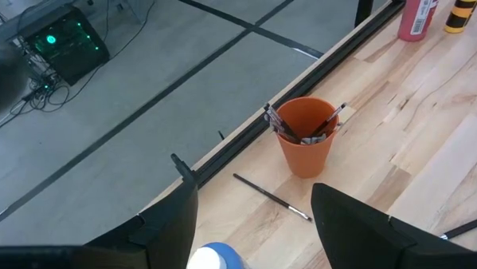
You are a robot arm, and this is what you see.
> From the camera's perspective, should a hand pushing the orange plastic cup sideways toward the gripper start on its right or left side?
Right.
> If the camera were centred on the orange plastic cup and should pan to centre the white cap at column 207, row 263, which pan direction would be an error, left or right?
Right.
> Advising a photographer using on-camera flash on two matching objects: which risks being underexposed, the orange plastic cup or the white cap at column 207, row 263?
The orange plastic cup.
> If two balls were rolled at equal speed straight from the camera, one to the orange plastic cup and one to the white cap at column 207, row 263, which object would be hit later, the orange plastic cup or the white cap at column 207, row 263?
The orange plastic cup.
